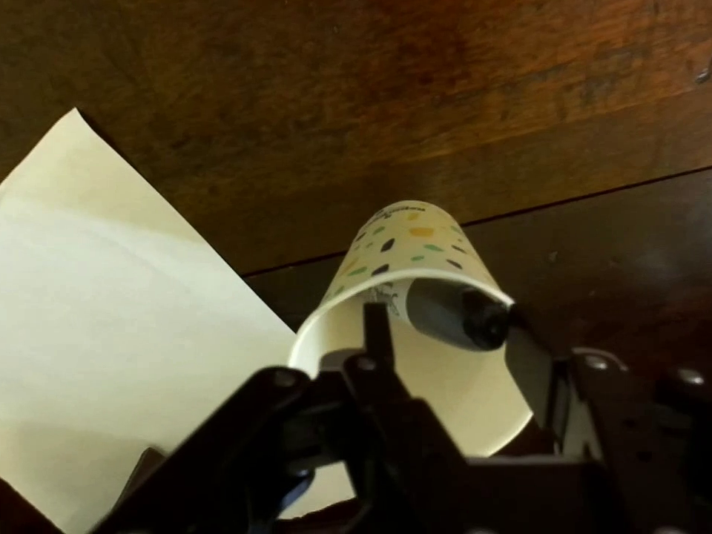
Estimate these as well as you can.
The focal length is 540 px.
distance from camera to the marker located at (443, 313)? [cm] Maybe 19 cm.
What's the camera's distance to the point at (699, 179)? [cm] Maybe 26 cm.
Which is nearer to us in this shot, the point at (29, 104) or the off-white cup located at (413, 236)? The off-white cup located at (413, 236), by the look of it.
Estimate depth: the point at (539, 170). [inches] I'd estimate 11 in.
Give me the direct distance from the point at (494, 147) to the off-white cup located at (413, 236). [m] Straight line: 0.08 m.
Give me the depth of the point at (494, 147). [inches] Close to 10 in.
